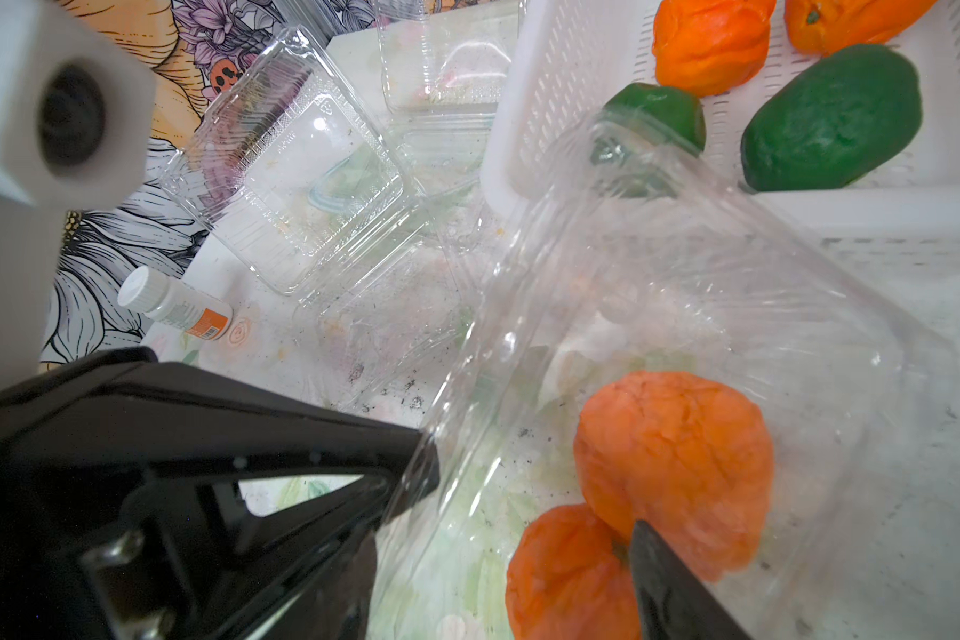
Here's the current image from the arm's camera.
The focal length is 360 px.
Which edge of the photo, left or right, is the lid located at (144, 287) farther from? Return JSON.
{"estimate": "right"}
Which way should the white basket located at (916, 203) slide to reach the farther side edge of the photo, right or left? Return JSON.
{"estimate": "left"}
As a diptych made by cutting this image in two, which panel shows the lid, left or right? Return JSON.
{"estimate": "left"}
